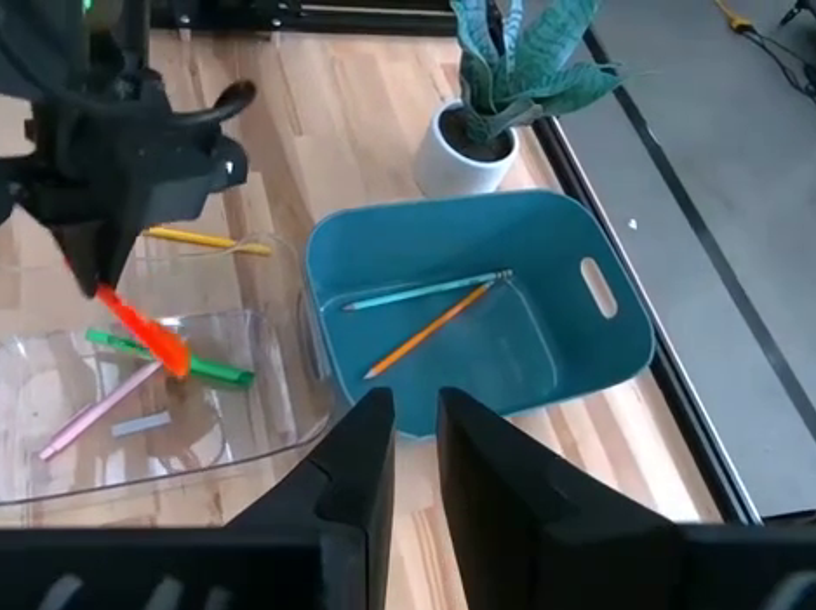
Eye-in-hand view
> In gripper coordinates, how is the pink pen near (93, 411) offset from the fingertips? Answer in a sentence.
To bring the fingertips to the pink pen near (93, 411), the gripper must move 9.1 inches left, 6.8 inches down and 11.6 inches forward.
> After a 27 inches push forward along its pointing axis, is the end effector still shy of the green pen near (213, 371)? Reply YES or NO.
NO
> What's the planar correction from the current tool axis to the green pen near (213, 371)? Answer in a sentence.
The alignment correction needed for the green pen near (213, 371) in the end effector's frame is 5.7 inches left and 6.3 inches down.
